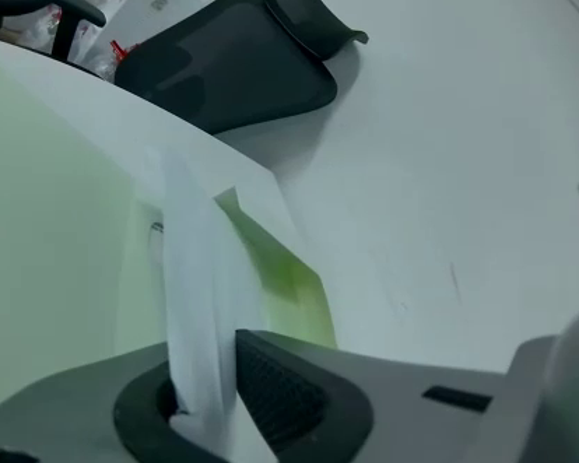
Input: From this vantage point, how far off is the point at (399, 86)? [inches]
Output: 19.0 inches, roughly.
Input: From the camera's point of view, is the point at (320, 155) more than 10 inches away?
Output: Yes.
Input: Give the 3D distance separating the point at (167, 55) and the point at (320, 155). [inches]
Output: Straight line: 21.6 inches.
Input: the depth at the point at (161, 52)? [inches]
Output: It's roughly 17.2 inches from the lens.
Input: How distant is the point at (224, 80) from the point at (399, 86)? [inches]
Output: About 17.9 inches apart.
